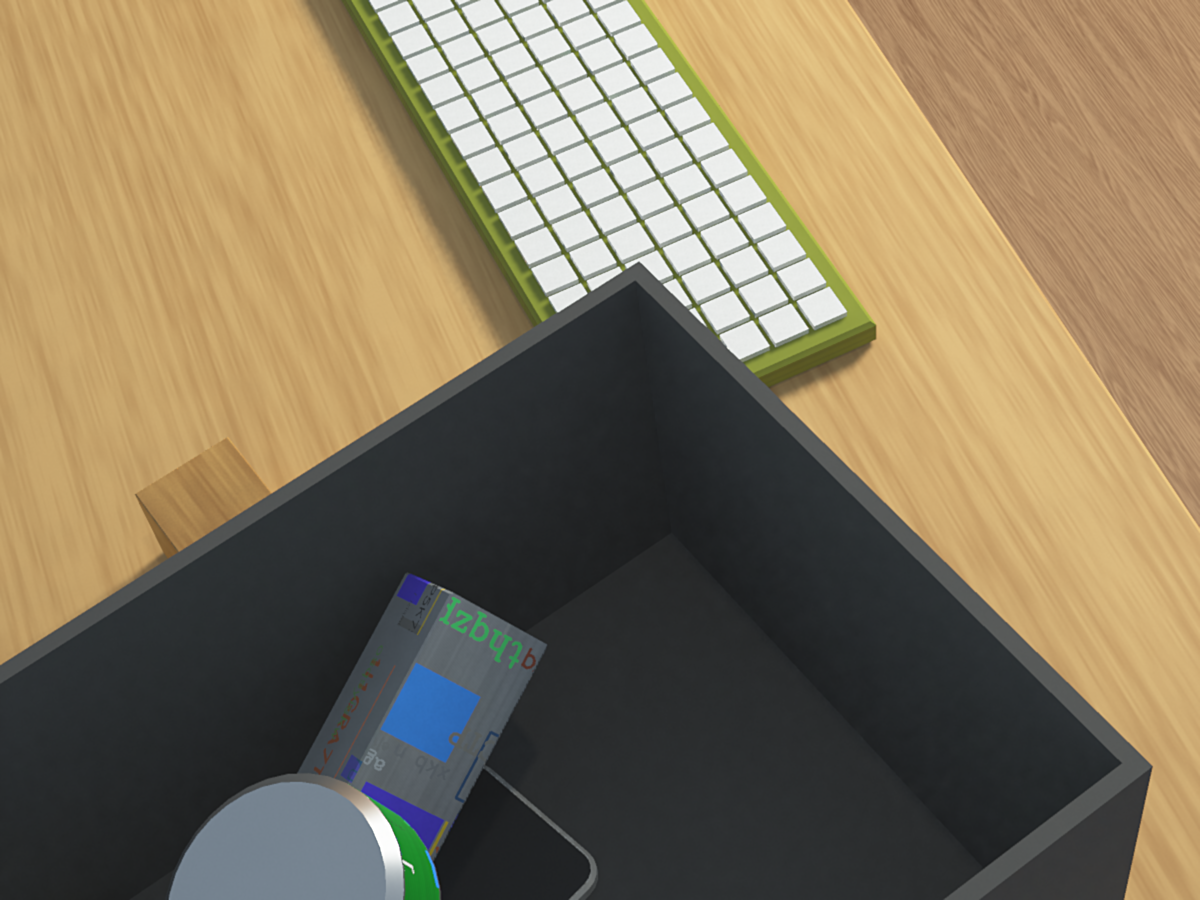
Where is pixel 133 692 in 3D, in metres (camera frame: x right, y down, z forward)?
(-0.162, 0.084, 0.777)

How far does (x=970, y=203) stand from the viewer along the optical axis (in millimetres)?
1025

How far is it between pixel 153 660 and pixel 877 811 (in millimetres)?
280

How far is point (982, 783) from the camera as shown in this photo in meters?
0.785

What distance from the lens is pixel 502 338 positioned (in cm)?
100.8

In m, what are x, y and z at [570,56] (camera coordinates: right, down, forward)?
(-0.014, -0.191, 1.082)

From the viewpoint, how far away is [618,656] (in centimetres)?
90.3

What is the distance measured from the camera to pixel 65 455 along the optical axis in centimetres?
99.5

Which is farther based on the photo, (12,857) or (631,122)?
(631,122)

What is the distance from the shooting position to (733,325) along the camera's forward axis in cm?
97.9

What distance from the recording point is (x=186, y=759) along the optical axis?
2.705ft

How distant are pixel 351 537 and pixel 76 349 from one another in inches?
11.42

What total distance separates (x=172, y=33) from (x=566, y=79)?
218mm

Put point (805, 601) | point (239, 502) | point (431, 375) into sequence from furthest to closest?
point (431, 375), point (239, 502), point (805, 601)

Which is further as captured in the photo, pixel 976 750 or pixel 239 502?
pixel 239 502

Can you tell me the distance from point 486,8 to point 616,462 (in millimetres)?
330

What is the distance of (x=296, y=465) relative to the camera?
979 mm
